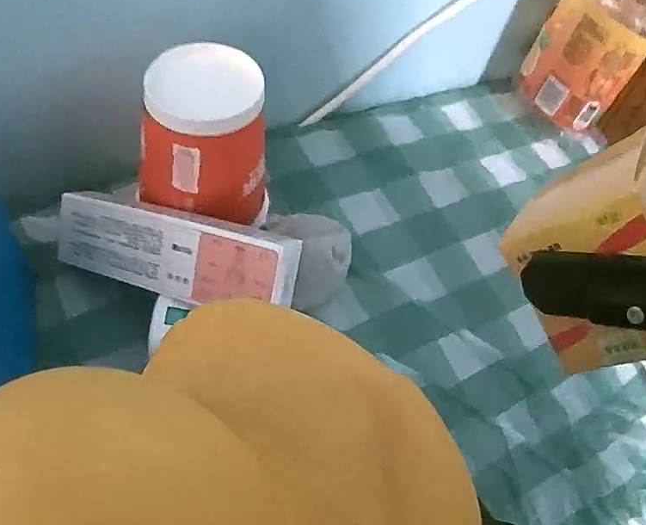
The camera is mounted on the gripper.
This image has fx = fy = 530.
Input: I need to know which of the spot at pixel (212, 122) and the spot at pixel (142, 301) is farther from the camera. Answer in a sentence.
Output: Of the spot at pixel (212, 122) and the spot at pixel (142, 301), the one sitting further away is the spot at pixel (142, 301).
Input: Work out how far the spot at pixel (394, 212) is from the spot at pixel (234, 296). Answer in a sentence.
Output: Between the spot at pixel (394, 212) and the spot at pixel (234, 296), the distance is 139 mm.
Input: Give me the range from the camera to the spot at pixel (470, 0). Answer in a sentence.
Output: The spot at pixel (470, 0) sits 329 mm from the camera.
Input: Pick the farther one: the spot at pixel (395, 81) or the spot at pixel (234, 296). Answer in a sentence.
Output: Measured from the camera, the farther of the spot at pixel (395, 81) and the spot at pixel (234, 296) is the spot at pixel (395, 81).
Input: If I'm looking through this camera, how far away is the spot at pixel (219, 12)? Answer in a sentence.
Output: Looking through the camera, the spot at pixel (219, 12) is about 250 mm away.
